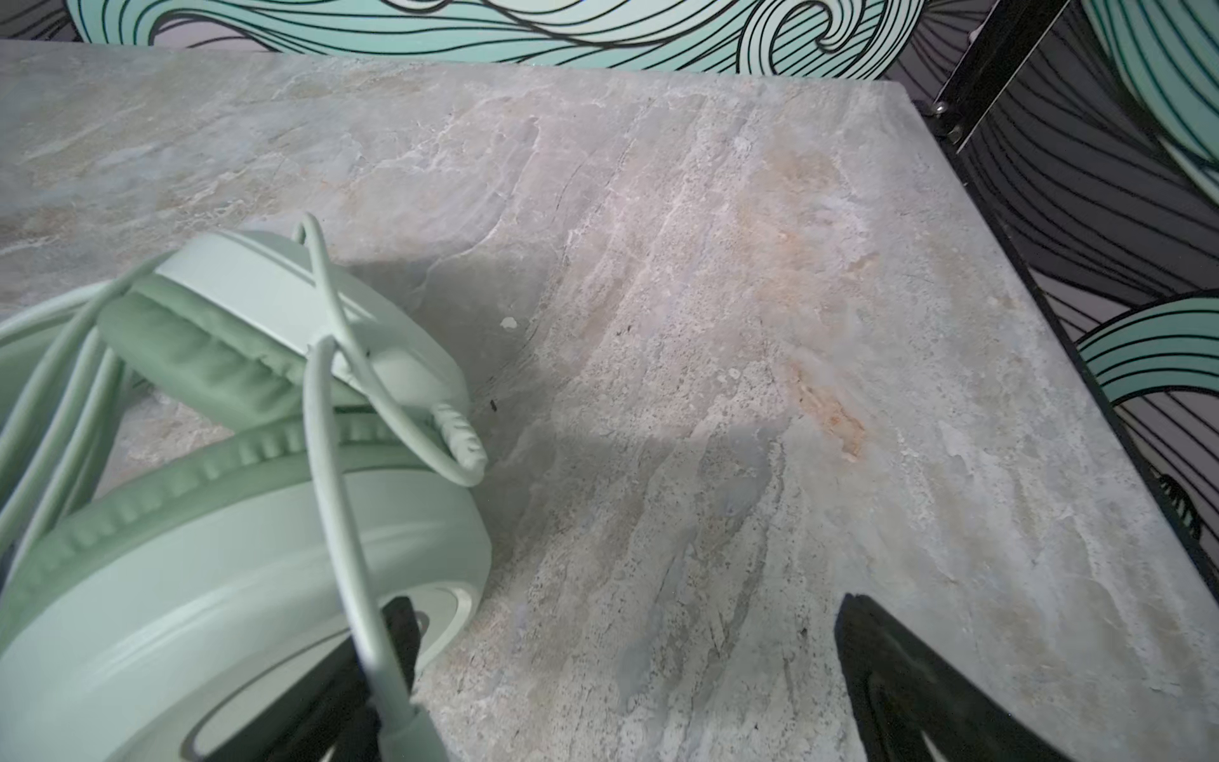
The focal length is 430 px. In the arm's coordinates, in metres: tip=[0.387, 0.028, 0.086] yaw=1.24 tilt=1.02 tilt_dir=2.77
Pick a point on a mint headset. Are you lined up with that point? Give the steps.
Mint headset: pixel (184, 588)
Where the gripper would land if lowered vertically: (608, 634)
Gap right in the image ≈ -0.085 m
Gap up in the image ≈ 0.005 m
Image right, in the arm's axes = (cos(yaw), sin(yaw)) = (cos(1.24), sin(1.24)) = (0.325, 0.946)
Image up, in the arm's axes = (-sin(yaw), cos(yaw)) = (-0.946, 0.325)
Move = gap right * image right + gap up * image up = -0.085 * (0.325, 0.946) + 0.005 * (-0.946, 0.325) = (-0.032, -0.079) m
New position = tip + move = (0.387, 0.028) + (-0.032, -0.079) = (0.355, -0.051) m
Distance to move = sqrt((-0.032)^2 + (-0.079)^2) = 0.085 m
Lined up (within 0.02 m)? 0.085 >= 0.02, so no
